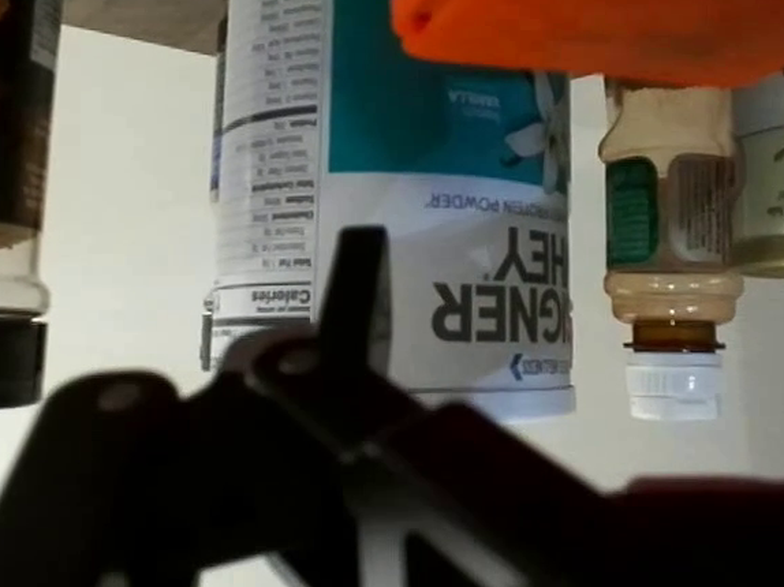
1. To move the lid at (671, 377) toward the frame edge it is already nearest, should the wrist yaw left or right?
left
2. Is the lid less or more of a hazard to an arm working on the left side of the view than to one on the right?
less
